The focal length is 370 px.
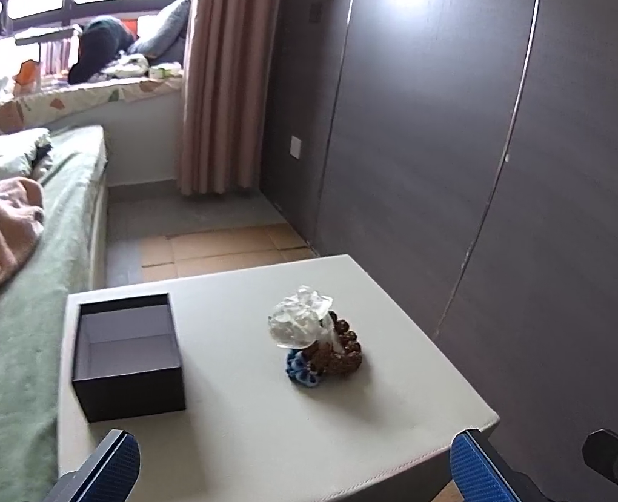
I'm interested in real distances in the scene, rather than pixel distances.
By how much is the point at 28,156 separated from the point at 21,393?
0.781 meters

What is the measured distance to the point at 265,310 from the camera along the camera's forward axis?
46.9 centimetres

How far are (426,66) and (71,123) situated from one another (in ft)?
5.136

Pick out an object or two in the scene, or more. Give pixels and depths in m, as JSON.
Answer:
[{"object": "pale table", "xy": [265, 447], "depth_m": 0.292}]

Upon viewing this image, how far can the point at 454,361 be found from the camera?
2.816 ft

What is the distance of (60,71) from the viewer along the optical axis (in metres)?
1.835

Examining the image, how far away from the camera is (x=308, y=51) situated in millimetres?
1416

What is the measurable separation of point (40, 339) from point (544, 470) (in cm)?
94.0

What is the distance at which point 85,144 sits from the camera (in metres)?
1.173

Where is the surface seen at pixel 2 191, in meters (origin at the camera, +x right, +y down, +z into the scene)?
(-0.641, -0.166, 0.591)

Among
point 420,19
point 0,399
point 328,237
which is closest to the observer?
point 0,399

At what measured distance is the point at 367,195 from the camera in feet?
3.822

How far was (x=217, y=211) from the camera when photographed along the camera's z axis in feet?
5.893

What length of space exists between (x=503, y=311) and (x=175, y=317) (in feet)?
2.143

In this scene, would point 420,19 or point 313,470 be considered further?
point 420,19

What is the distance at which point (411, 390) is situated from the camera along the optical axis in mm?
373

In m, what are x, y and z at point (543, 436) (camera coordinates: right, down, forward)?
(0.502, 0.358, 0.597)

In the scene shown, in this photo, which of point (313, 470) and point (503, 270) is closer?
point (313, 470)
